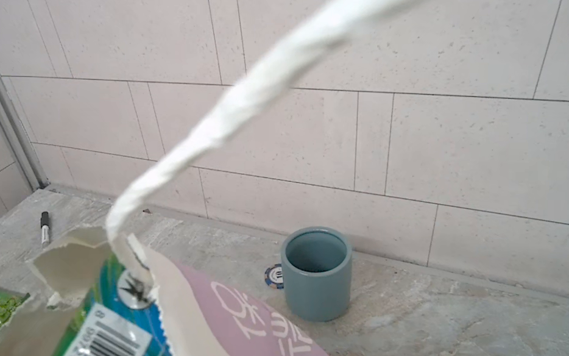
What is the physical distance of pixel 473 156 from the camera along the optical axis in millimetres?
467

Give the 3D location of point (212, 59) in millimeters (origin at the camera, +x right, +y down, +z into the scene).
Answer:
(-95, -136, 525)

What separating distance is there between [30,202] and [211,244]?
389mm

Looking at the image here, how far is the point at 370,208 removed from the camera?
545mm

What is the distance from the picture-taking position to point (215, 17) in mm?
497

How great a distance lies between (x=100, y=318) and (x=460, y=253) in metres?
0.502

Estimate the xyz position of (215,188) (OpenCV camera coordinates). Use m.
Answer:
(-0.112, 0.018, 0.631)

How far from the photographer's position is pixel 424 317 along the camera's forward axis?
1.505ft

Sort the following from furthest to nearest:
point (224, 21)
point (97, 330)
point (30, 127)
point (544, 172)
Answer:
1. point (30, 127)
2. point (224, 21)
3. point (544, 172)
4. point (97, 330)

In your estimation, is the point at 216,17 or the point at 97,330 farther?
the point at 216,17

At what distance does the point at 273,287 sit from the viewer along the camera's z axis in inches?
19.87

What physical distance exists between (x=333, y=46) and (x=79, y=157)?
75.8 centimetres

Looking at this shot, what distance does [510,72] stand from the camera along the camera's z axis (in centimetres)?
41.7

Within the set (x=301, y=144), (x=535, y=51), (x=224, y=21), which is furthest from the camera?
(x=301, y=144)

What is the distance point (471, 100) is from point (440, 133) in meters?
0.042

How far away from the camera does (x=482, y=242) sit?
50.9 cm

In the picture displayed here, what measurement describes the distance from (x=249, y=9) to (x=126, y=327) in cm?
42.9

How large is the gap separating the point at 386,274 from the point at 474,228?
110mm

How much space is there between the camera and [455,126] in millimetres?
459

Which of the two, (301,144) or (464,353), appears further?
(301,144)

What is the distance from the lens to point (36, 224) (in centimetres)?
65.0

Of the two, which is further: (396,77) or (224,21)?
(224,21)

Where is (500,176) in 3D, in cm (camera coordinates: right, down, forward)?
(22.3, 0.3, 46.7)
